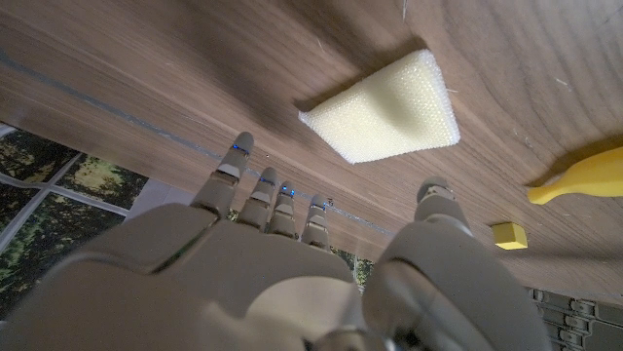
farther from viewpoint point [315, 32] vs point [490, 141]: point [490, 141]
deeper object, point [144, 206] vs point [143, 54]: point [144, 206]
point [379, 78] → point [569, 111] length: 128mm
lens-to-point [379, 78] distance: 141mm
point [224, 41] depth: 155mm
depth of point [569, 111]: 143mm
